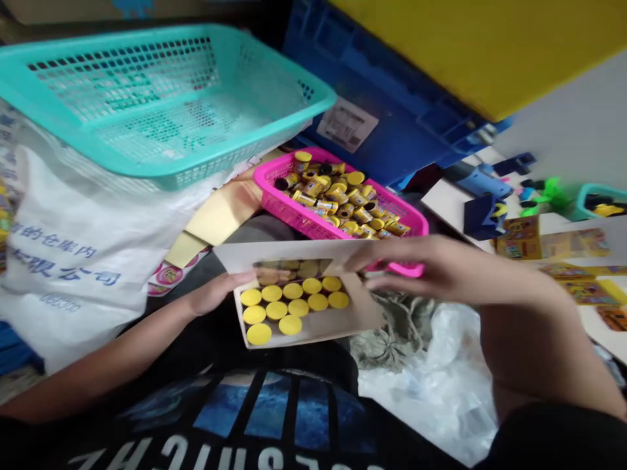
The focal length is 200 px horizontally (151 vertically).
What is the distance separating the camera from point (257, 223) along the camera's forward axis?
379mm

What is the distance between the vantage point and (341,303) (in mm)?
319

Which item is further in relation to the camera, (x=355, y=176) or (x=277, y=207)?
(x=355, y=176)

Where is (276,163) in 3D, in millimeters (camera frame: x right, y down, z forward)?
(-67, -167, 359)

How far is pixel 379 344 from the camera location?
56.3cm

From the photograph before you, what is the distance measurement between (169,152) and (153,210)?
12.9 cm

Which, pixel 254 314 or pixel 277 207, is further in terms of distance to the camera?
pixel 277 207

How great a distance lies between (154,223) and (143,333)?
0.565 ft

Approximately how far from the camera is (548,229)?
1.998 ft

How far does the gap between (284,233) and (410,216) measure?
307 mm

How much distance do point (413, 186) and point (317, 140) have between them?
0.660 metres

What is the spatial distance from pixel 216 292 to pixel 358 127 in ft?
1.521

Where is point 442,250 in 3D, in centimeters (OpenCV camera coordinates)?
(9.3, 1.5, 16.1)

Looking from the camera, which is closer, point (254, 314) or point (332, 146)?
point (254, 314)

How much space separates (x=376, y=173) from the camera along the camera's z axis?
0.521 m

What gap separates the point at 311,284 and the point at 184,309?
18.0 cm

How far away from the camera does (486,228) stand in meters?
0.578

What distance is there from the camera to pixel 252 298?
30.1 centimetres

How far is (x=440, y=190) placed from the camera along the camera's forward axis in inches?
25.63

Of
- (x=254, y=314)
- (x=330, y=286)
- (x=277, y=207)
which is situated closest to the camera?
(x=254, y=314)

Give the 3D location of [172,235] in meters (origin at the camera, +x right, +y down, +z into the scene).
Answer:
(-0.207, 0.001, 0.279)

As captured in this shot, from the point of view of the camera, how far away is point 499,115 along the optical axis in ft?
0.978

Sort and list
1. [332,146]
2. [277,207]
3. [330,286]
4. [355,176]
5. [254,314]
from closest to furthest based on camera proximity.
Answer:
[254,314] → [330,286] → [277,207] → [355,176] → [332,146]
